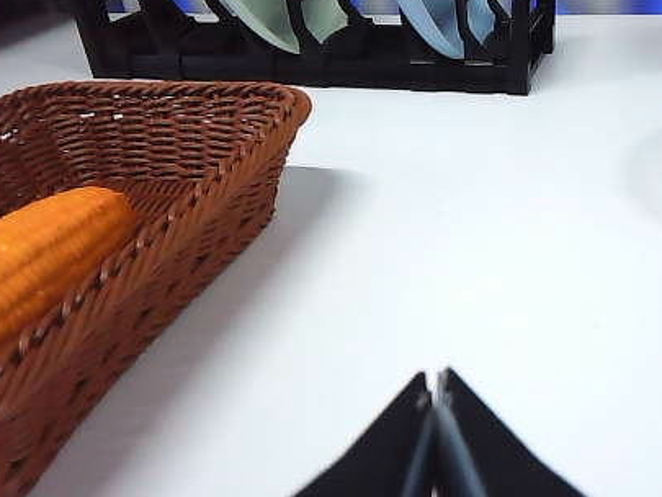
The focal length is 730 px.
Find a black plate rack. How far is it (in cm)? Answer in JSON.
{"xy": [156, 41], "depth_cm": 66.1}
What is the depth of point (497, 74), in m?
0.569
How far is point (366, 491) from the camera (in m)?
0.087
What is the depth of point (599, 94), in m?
0.561
